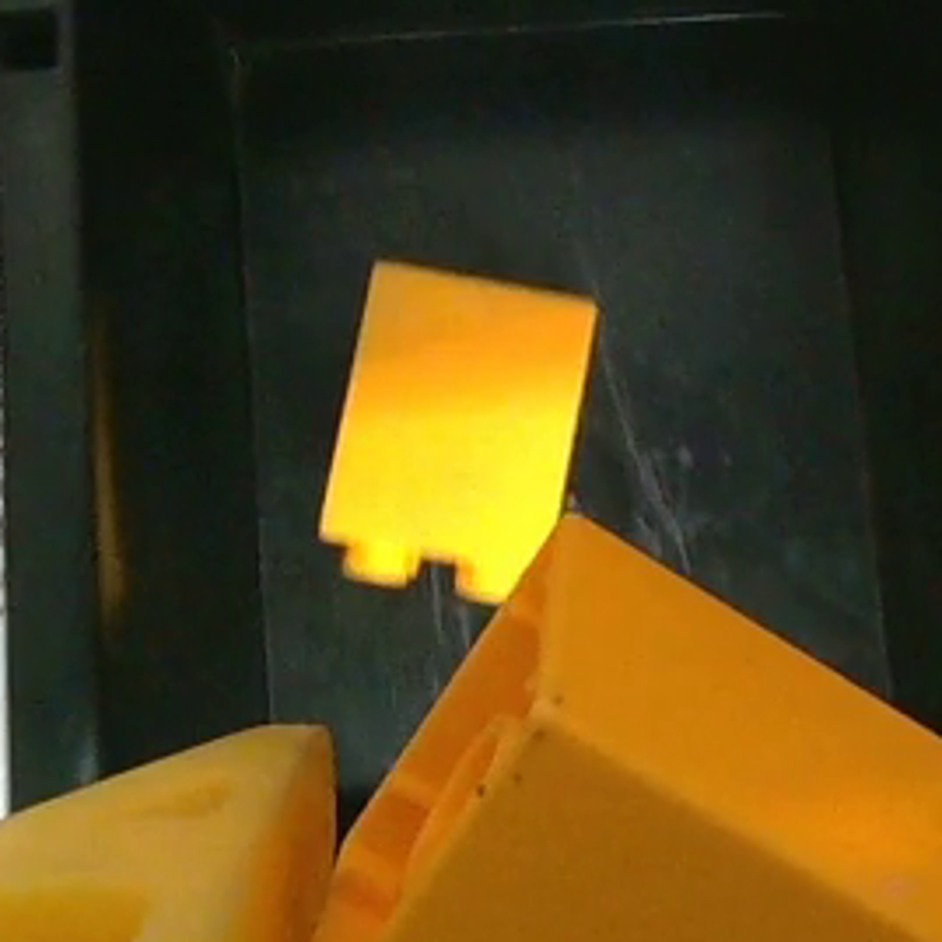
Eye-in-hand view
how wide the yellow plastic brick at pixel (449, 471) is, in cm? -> 3.1 cm
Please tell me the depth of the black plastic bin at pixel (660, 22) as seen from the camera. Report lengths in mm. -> 231 mm
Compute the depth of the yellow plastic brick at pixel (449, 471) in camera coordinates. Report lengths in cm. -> 18.7 cm
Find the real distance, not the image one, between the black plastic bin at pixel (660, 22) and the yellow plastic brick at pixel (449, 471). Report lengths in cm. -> 8.8 cm
